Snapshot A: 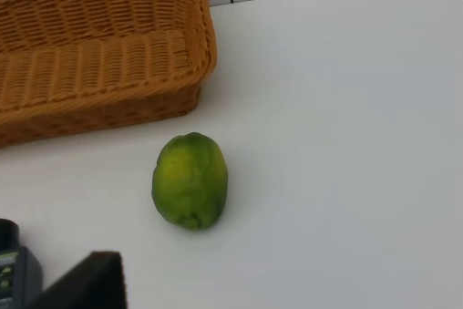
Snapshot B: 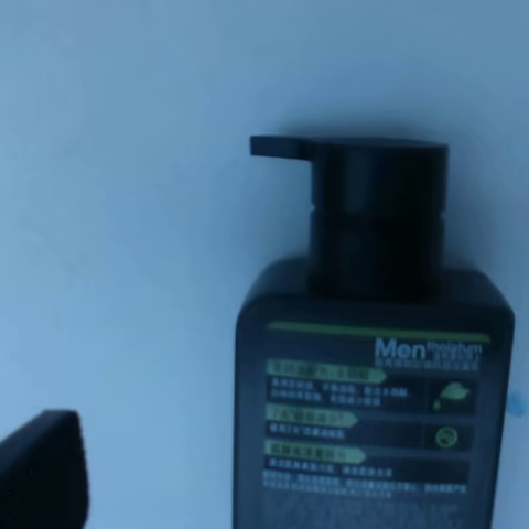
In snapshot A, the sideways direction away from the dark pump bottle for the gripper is right.
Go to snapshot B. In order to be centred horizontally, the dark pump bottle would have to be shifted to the left.
